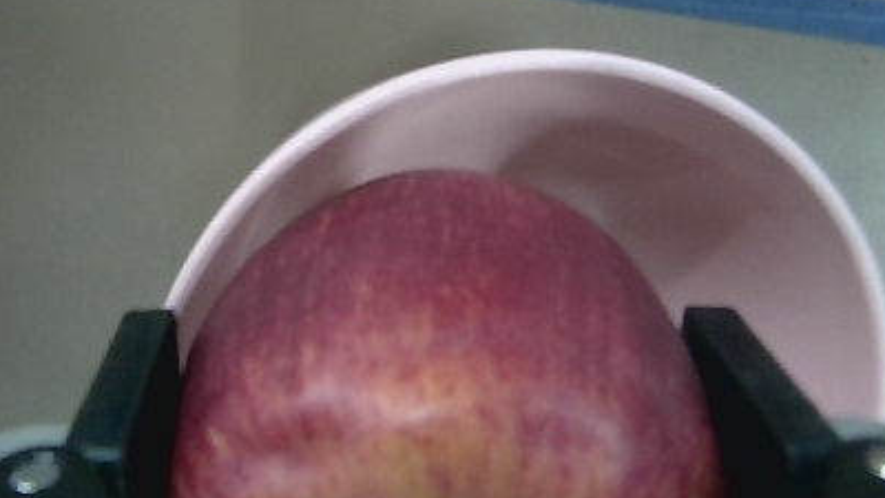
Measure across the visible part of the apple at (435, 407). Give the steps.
Real span ≈ 6.5 cm
Edge pixels: (182, 407), (704, 407)
Span in the image = 704 − 182 = 522 px
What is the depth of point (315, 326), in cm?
12.4
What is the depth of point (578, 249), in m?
0.138
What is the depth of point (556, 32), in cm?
20.4
